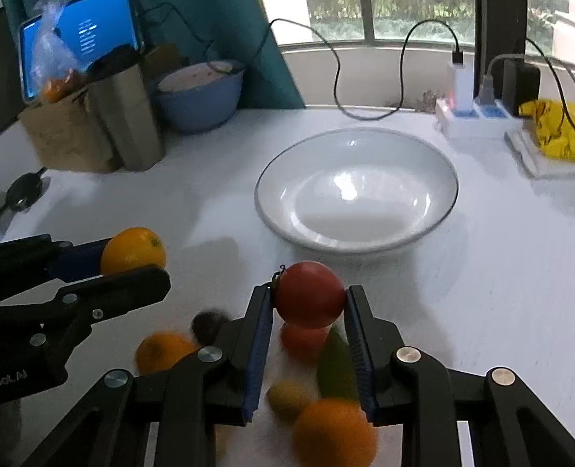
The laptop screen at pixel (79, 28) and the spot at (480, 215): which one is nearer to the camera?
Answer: The spot at (480, 215) is closer.
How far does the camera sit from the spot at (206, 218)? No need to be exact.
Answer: The camera is 313 mm from the spot at (206, 218).
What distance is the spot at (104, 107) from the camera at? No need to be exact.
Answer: 337 mm, roughly.
